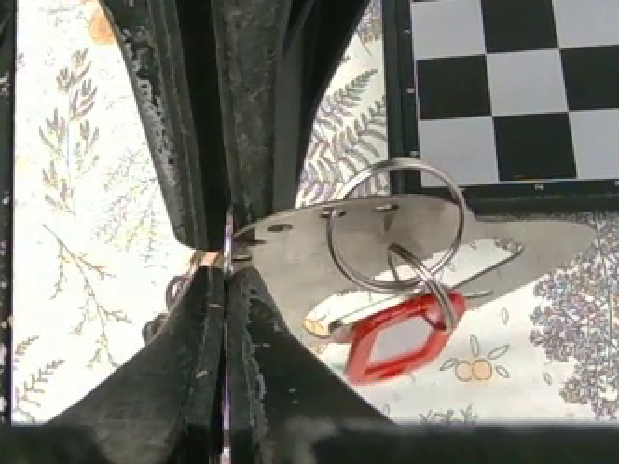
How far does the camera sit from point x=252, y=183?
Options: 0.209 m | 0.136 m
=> 0.136 m
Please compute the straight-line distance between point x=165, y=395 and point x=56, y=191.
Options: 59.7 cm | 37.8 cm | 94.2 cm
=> 37.8 cm
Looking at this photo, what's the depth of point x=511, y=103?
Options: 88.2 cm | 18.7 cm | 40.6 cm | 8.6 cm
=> 40.6 cm
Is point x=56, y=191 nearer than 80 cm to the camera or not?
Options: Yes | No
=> Yes
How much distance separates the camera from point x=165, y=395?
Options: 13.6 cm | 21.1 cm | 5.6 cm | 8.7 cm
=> 8.7 cm
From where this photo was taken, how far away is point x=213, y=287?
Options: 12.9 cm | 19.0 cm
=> 12.9 cm
